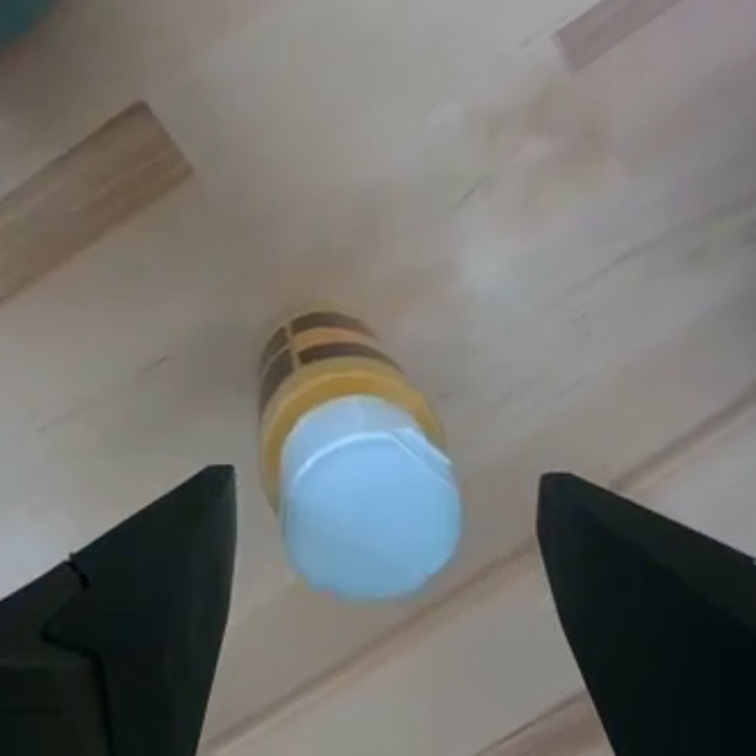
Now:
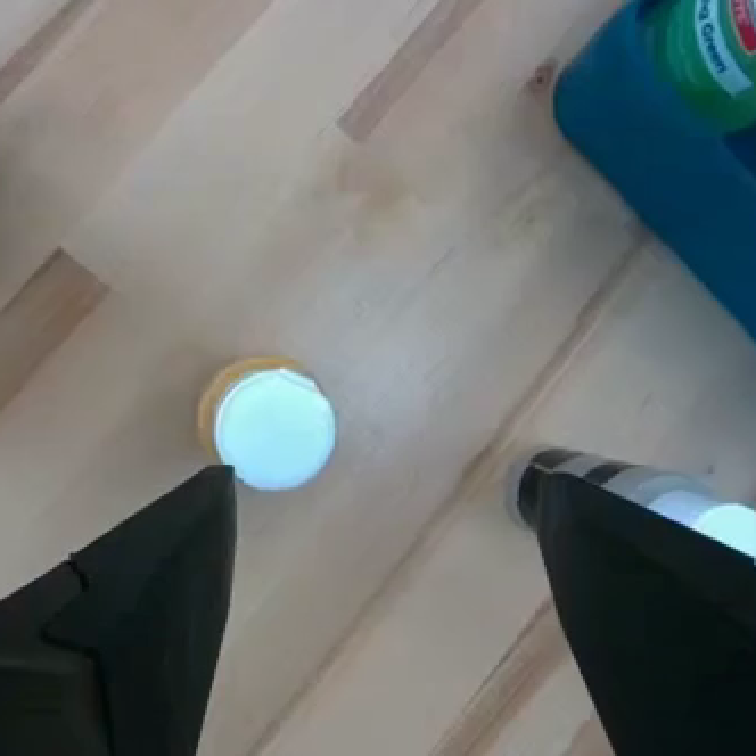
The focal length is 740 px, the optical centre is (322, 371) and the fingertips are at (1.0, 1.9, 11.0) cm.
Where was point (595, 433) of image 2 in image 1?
[727, 519]
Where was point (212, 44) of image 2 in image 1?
out of view
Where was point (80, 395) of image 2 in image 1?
[126, 297]
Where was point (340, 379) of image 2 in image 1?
[448, 369]
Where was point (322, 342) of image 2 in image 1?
[441, 318]
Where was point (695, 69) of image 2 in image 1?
out of view
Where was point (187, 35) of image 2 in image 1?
out of view
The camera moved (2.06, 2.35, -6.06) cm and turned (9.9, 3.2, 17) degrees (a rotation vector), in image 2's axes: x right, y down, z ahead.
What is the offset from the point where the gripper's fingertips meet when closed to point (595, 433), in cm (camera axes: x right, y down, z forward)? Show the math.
Match in image 1: (727, 519)
Lens distortion: small
With the camera's turn undone = (727, 519) rotated by (-9.9, -3.2, -17) degrees = (733, 527)
Shift in x = 733 - 595 = 138 px
Pixels from centre = 733 - 322 = 411 px
Depth = (focal length * move right - pixels from centre * move ahead) / shift = (740 * 2.06 - 411 * (-6.06)) / 138 = (1524.4 - (-2490.66)) / 138 = 4015.06 / 138 = 29.1 cm
Right of the camera = (x - centre x) * depth / focal length = (595 - 322) * 29.1 / 740 = 10.7 cm
Down from the camera = (y - centre y) * depth / focal length = (433 - 371) * 29.1 / 740 = 2.4 cm
Offset = (right, down, depth) - fingertips = (10.7, 2.4, 29.1) - (1.0, 1.9, 11.0) = (9.7, 0.5, 18.1) cm
Would closing now pinch that exact spot? no
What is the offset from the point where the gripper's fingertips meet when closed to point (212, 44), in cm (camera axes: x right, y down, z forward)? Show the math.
Match in image 1: out of view, so can't triangulate
Estimated depth: about 26.0 cm
Right of the camera = (x - centre x) * depth / focal length = (212 - 322) * 26.0 / 740 = -3.9 cm
Down from the camera = (y - centre y) * depth / focal length = (44 - 371) * 26.0 / 740 = -11.5 cm
Offset = (right, down, depth) - fingertips = (-3.9, -11.5, 26.0) - (1.0, 1.9, 11.0) = (-4.9, -13.4, 15.0) cm
Would closing now pinch that exact spot? no
